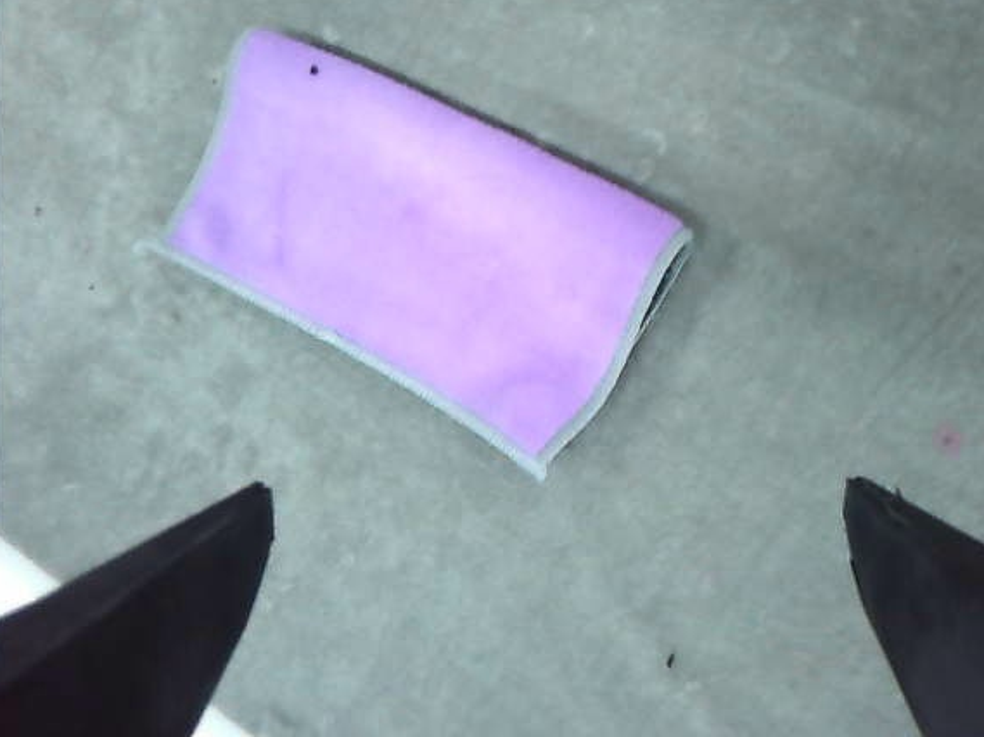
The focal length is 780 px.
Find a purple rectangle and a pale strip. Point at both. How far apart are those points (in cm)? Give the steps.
Purple rectangle: pixel (426, 253), depth ≈ 34.8 cm
Pale strip: pixel (11, 590), depth ≈ 39.0 cm
Difference across the image ≈ 27.0 cm
Depth difference = 39.0 − 34.8 = 4.2 cm
Total distance = √(difference across the image² + depth difference²) = √(27.0² + 4.2²) = 27.3 cm
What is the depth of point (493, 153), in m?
0.339
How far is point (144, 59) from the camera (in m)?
0.413
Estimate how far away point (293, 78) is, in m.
0.364
